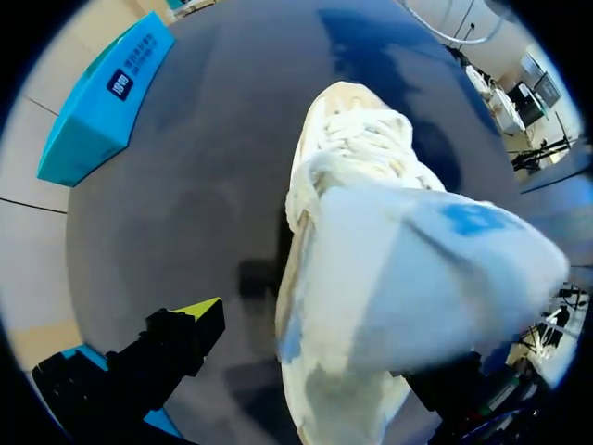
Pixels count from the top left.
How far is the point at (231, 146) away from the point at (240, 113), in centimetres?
4.7 centimetres
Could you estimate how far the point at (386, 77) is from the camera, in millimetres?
188 millimetres
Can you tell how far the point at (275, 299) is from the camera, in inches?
6.8 inches
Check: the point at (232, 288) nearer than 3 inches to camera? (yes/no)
no
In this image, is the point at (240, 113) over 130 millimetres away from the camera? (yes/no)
yes
